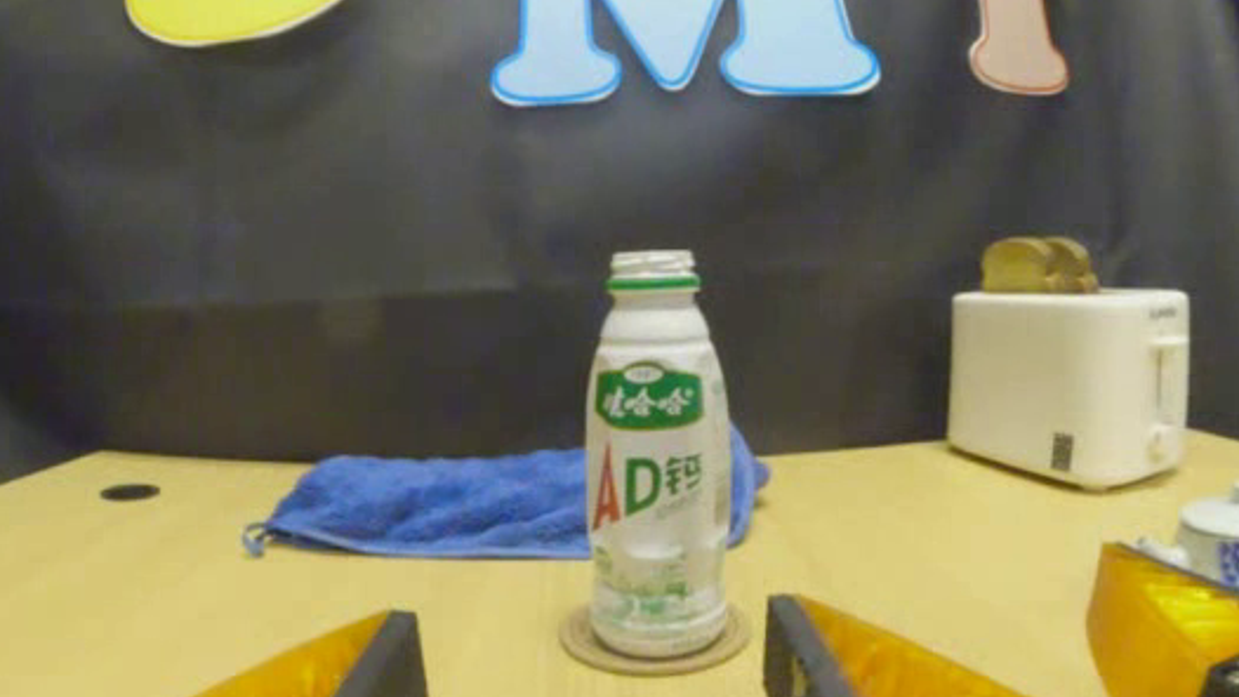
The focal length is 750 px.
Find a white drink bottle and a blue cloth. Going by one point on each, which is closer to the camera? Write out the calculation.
White drink bottle: at (653, 467), depth ~ 31.4 cm
Blue cloth: at (444, 505), depth ~ 51.3 cm
Comparison: 31.4 < 51.3
Closer: white drink bottle
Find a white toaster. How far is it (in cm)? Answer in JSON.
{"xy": [1070, 382], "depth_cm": 49.0}
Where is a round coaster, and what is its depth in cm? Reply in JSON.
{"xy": [658, 665], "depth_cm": 31.8}
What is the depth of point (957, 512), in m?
0.484
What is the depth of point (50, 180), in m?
0.691
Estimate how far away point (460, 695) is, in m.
0.298
